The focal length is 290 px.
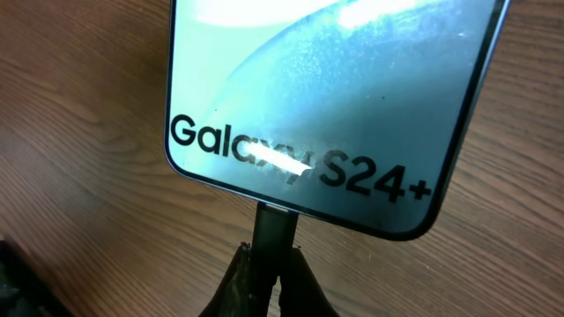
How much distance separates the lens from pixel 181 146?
80 millimetres

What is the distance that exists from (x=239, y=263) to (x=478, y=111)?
9.11 inches

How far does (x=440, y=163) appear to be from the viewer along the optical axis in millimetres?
63

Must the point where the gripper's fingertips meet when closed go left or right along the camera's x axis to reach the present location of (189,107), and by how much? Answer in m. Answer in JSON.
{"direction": "left", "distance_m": 0.024}

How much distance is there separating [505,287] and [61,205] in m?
0.455

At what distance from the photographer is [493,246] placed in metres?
0.211

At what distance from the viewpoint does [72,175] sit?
1.136 ft

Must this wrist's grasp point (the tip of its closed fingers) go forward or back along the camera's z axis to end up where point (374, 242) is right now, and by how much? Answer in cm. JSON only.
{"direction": "forward", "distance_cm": 14.1}

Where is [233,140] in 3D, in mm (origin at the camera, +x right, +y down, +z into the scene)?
(-12, -4, 75)

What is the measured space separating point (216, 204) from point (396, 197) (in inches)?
9.29

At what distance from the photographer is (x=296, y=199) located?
0.243ft

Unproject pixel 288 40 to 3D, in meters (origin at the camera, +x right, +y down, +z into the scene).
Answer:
(0.002, -0.027, 0.067)

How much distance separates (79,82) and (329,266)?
14.69 inches

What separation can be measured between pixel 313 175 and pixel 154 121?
29.0 cm

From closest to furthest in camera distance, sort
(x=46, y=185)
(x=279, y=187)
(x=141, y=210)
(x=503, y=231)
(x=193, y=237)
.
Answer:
1. (x=279, y=187)
2. (x=503, y=231)
3. (x=193, y=237)
4. (x=141, y=210)
5. (x=46, y=185)

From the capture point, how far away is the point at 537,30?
0.218m

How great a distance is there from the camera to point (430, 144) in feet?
0.207

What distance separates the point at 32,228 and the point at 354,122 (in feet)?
1.472

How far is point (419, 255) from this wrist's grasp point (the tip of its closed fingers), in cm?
17.6

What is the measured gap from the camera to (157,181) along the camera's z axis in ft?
1.006

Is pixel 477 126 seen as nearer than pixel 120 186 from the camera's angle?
Yes

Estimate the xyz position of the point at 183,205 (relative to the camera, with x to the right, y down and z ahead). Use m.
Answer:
(-0.098, 0.050, 0.293)

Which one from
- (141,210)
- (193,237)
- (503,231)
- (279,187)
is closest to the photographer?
(279,187)

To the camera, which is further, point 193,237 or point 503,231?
point 193,237

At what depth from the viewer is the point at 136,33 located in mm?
344

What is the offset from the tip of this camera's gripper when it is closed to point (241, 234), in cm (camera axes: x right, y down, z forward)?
(-3.6, 3.9, 17.6)

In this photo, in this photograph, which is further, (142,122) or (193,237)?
(142,122)
